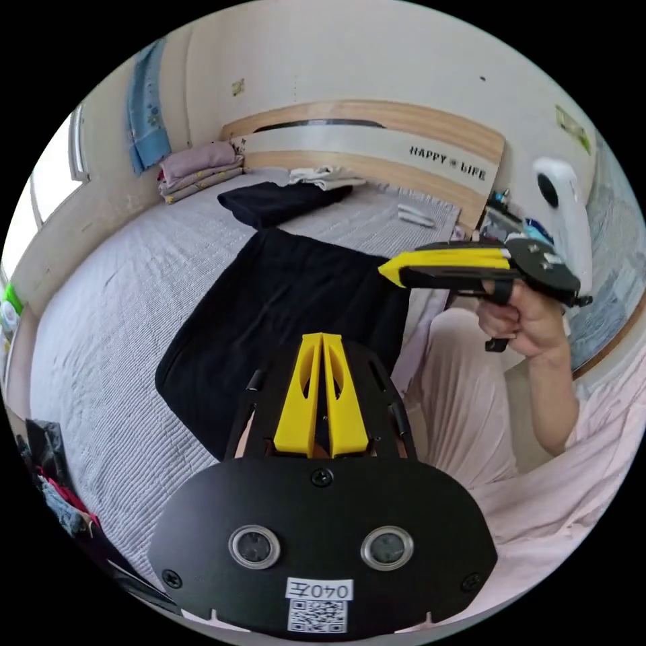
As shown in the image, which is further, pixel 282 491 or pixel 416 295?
pixel 416 295

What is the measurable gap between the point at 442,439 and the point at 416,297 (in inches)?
13.46

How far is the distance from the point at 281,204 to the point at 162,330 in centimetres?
62.6

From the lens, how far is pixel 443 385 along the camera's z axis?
332 mm

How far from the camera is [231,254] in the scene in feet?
1.829

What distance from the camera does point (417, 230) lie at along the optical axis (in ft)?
2.262

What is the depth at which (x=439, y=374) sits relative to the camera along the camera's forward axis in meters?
0.346

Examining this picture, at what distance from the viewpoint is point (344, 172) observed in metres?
0.766

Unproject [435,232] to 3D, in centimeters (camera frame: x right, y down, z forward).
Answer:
(48.6, -43.1, 69.6)

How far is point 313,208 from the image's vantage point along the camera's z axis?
760 millimetres

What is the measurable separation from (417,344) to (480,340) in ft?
0.443

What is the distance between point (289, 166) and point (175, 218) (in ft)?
2.982

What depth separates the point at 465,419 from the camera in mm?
281

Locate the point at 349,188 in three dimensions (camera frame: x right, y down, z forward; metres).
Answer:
(0.131, -0.777, 0.869)

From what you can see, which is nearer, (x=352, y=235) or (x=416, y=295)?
(x=416, y=295)

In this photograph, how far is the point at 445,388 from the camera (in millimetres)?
328

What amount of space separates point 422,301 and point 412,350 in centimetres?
15.3

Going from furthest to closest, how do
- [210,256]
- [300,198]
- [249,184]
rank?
[249,184] → [300,198] → [210,256]

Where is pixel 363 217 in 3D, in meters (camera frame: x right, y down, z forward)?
(0.162, -0.484, 0.730)

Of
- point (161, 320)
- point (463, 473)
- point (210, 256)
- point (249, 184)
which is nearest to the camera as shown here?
point (463, 473)

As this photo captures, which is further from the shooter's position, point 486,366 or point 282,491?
point 486,366

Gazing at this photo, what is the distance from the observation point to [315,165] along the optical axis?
102.5 centimetres

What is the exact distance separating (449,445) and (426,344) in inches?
8.83
